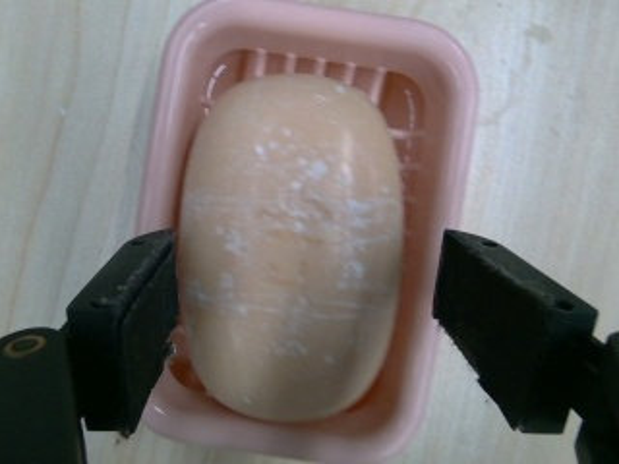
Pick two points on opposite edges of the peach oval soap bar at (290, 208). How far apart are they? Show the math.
Real size: about 8.8 cm
Endpoints: (290, 76), (290, 420)
Size in pixels = 420 - 76 = 344 px
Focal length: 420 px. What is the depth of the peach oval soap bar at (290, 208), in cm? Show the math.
Depth = focal length * real size / size in pixels = 420 * 8.8 / 344 = 10.7 cm
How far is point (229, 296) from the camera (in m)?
0.102
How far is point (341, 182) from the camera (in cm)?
9.7
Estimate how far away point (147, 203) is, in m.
0.113
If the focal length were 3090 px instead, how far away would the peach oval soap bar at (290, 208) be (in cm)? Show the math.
Depth = focal length * real size / size in pixels = 3090 * 8.8 / 344 = 79.0 cm
